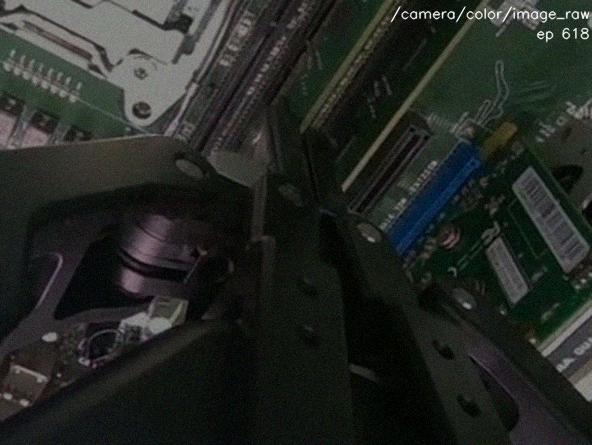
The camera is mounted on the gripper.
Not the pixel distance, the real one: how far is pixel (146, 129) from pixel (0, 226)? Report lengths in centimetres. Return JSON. {"result_cm": 11.2}
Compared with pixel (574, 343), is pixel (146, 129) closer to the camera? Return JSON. {"result": false}
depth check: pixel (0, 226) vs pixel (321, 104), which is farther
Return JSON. {"result": "pixel (321, 104)"}
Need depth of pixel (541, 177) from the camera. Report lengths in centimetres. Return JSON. {"result_cm": 16.3}
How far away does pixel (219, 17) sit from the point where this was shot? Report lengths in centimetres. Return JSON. {"result_cm": 16.9}
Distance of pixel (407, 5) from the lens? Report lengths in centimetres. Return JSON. {"result_cm": 16.9}
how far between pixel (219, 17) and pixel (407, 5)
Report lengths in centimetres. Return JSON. {"result_cm": 4.8}
